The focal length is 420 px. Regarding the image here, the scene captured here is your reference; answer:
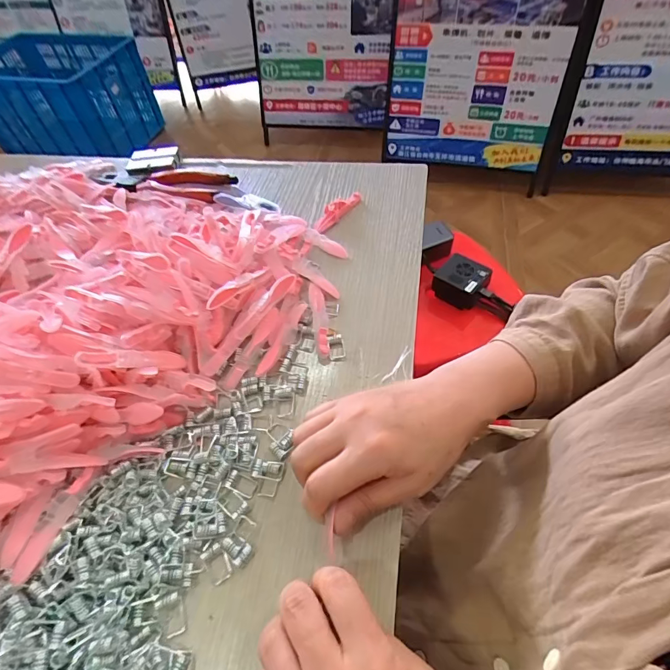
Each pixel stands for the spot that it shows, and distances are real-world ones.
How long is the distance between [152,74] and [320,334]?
249.0 centimetres

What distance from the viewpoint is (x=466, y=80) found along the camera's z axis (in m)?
1.623

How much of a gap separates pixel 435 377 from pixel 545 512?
104mm

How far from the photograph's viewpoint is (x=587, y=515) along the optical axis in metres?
0.202

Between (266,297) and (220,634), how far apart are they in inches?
9.54

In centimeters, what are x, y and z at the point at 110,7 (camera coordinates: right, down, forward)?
(-110.9, -161.8, 206.2)

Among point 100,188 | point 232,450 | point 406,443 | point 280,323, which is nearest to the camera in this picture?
point 406,443

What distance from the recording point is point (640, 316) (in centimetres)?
30.1

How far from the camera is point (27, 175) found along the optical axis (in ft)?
1.781

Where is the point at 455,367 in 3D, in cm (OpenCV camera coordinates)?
(8.7, 2.4, 30.2)

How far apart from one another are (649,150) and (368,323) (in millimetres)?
1810

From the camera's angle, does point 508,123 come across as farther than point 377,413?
Yes

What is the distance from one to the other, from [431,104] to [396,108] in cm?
17.5

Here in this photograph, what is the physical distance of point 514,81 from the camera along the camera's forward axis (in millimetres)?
1557

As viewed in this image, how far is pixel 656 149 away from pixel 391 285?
177.0 centimetres

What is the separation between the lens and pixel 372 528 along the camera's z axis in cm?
27.7

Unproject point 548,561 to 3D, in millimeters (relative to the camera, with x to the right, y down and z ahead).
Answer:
(111, 118, 218)

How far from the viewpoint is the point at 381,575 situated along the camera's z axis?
0.258 meters

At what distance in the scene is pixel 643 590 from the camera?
6.48 inches

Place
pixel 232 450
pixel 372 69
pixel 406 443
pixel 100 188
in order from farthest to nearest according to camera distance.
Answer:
pixel 372 69
pixel 100 188
pixel 232 450
pixel 406 443

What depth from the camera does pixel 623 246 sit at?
153.9 cm

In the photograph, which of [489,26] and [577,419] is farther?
[489,26]

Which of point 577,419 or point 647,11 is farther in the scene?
point 647,11
